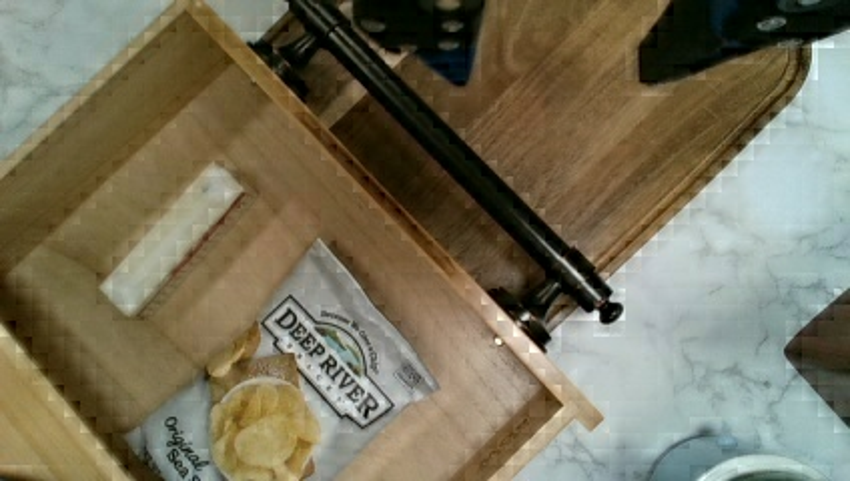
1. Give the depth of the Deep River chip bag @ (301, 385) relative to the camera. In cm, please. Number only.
39.7
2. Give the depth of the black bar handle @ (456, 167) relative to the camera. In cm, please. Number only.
38.8
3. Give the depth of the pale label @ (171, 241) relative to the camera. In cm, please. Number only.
41.3
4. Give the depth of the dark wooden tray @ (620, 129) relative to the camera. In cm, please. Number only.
45.1
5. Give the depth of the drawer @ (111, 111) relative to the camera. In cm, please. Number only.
40.5
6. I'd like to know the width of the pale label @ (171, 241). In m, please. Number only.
0.033
